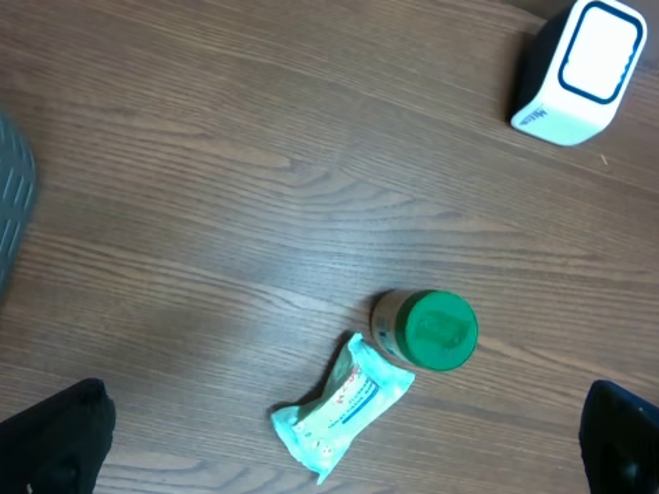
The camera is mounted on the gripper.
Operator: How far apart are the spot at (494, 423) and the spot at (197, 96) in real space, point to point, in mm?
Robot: ~440 millimetres
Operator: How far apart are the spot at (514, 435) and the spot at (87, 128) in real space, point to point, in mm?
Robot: ~513 millimetres
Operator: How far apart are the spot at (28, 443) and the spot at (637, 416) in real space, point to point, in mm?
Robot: ~99 millimetres
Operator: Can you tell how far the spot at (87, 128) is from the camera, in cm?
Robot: It's roughly 39.0 centimetres from the lens.
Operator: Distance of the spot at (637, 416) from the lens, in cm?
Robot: It's 7.1 centimetres away.
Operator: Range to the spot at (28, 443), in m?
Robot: It's 0.071 metres away.
